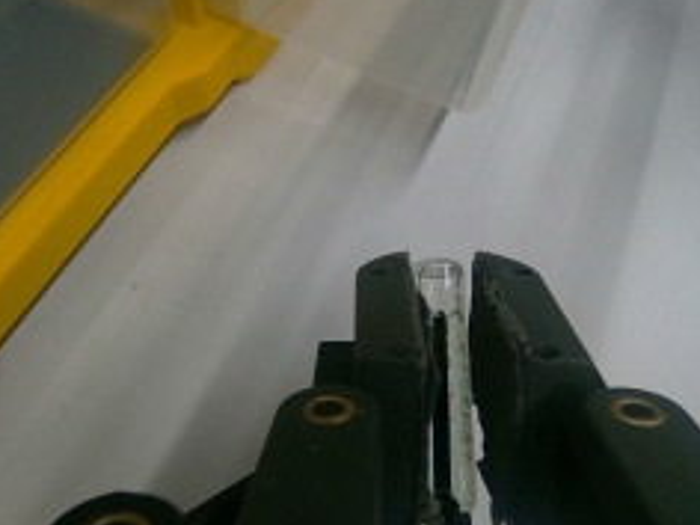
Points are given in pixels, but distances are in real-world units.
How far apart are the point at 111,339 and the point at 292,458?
0.355 ft

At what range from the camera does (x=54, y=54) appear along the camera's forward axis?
141 mm

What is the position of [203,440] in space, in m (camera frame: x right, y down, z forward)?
(-0.033, 0.040, 0.148)

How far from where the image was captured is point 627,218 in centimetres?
19.1

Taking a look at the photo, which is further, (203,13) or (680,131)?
(680,131)

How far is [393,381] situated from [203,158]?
0.420 feet

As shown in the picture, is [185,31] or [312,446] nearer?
[312,446]

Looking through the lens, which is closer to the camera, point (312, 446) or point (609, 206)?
point (312, 446)

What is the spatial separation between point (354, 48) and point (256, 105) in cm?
4.1

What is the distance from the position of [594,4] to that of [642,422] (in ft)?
0.726

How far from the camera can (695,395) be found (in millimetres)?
163

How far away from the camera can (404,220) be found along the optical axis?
0.601 feet

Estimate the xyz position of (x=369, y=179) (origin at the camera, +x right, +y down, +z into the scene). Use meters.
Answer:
(0.006, -0.024, 0.190)

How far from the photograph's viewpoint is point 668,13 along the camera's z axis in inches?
9.64

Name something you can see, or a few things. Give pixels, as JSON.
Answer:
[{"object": "small clear tube", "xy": [440, 357]}]

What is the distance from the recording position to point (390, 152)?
19.6 cm

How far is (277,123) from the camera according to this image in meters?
0.198

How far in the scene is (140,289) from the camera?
0.166 meters
